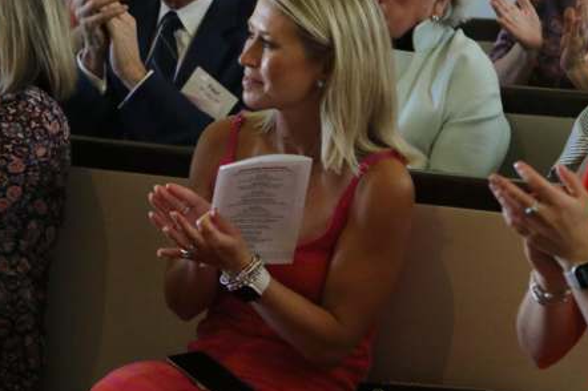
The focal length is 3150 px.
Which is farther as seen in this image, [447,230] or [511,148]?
[511,148]

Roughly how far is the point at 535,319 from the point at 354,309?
23.3 inches

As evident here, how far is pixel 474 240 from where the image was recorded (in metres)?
5.10

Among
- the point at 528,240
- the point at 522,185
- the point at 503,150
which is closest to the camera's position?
the point at 528,240

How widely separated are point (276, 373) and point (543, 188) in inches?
50.9

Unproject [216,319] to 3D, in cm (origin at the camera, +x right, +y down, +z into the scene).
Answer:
(-13, 21, 523)

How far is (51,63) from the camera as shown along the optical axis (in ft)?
18.6

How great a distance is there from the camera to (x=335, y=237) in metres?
5.00

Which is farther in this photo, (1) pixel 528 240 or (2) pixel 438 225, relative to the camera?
(2) pixel 438 225

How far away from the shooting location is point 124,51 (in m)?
6.63

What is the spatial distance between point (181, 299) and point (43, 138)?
44 cm

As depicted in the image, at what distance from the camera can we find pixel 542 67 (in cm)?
747

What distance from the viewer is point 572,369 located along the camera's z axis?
4.99 meters

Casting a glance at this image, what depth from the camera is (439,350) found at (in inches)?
205

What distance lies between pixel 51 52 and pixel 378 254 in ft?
3.27

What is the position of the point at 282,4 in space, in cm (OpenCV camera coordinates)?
(-2, -31, 509)

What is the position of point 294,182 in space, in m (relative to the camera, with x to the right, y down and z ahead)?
(0.00, -0.02, 4.72)

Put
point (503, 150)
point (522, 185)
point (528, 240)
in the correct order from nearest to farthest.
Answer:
1. point (528, 240)
2. point (522, 185)
3. point (503, 150)

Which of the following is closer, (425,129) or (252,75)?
(252,75)

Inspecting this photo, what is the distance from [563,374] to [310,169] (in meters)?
0.53

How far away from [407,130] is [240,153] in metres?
1.25

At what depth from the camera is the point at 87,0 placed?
672 centimetres

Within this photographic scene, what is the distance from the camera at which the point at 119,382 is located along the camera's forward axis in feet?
16.1
